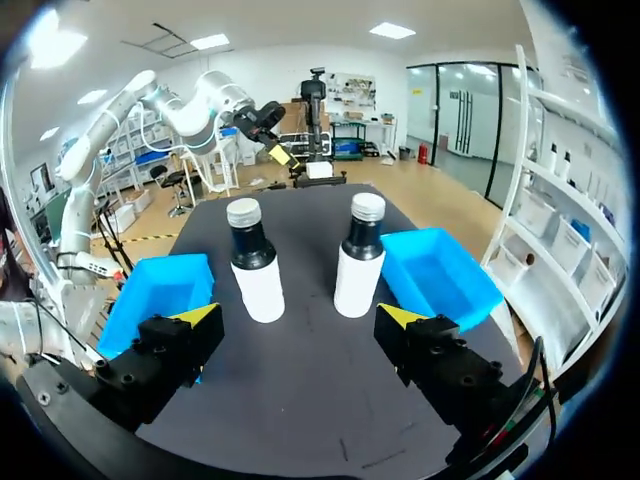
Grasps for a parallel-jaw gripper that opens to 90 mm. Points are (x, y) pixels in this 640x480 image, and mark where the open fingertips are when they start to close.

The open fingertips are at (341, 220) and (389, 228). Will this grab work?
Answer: Yes

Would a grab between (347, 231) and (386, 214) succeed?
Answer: Yes

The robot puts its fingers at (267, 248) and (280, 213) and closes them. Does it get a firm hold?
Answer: No

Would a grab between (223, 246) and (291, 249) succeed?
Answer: No

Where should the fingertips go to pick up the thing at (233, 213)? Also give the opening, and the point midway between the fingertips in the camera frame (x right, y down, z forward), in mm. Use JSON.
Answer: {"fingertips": [[216, 229], [275, 232]], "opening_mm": 76, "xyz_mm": [-75, -4, 241]}

